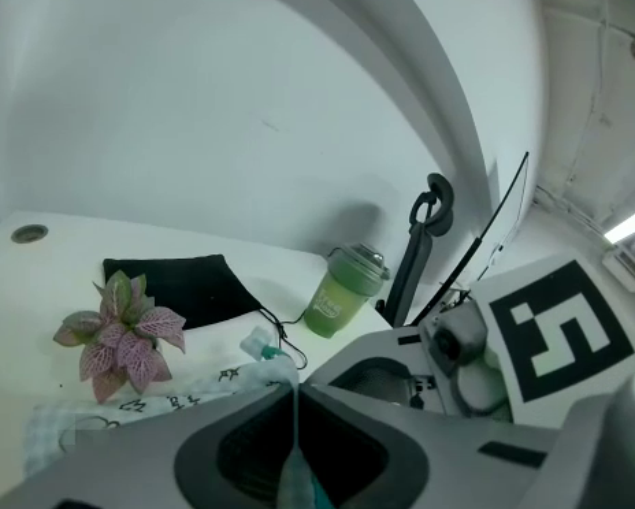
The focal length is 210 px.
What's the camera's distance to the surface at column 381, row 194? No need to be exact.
About 82 cm.

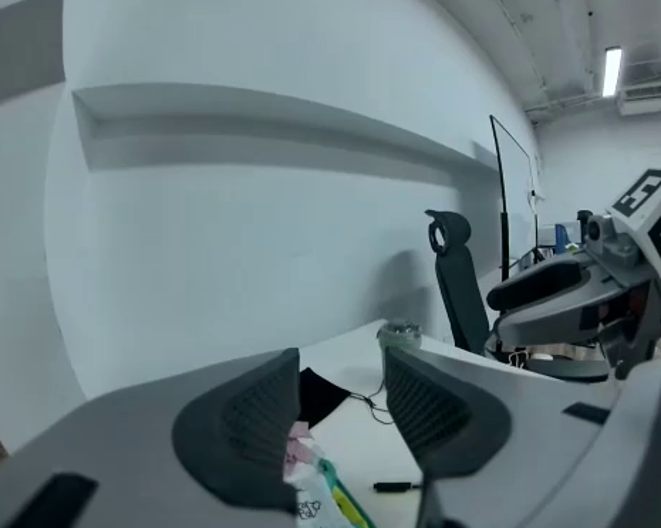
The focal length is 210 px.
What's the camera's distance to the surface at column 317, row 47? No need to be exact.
About 49 cm.

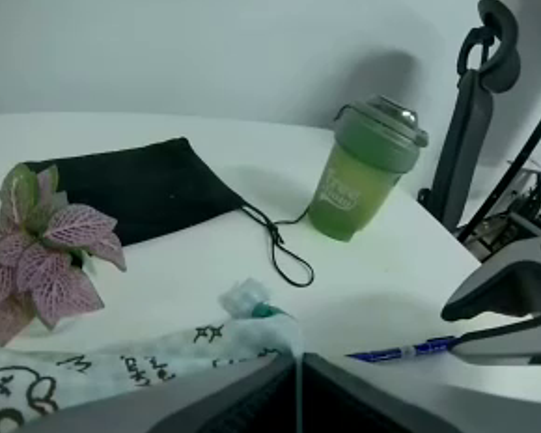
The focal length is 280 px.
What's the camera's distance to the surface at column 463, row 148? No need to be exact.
About 41 cm.

